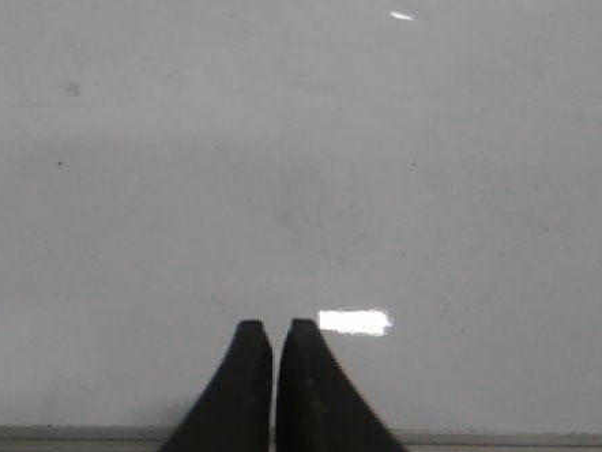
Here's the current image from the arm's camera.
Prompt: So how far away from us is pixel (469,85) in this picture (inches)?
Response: 6.5in.

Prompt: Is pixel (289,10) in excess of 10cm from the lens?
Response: Yes.

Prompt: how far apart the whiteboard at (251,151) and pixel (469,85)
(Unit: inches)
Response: 2.2in.

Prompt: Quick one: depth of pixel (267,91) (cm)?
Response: 15.9cm.

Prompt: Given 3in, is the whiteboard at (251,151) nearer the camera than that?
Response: No.

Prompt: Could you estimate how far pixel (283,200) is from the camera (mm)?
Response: 155mm.

